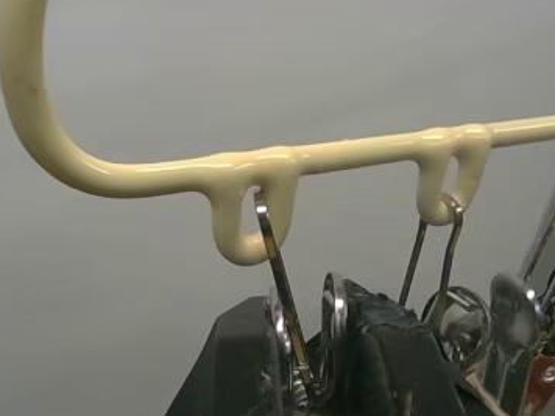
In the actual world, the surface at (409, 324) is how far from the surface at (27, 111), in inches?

2.2 in

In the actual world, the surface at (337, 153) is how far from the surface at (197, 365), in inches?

2.0 in

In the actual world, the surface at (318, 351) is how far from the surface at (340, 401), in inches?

0.4 in

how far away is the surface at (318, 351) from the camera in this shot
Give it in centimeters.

9.9 cm

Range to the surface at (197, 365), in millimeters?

78 mm

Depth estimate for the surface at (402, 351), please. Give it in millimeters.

77 mm

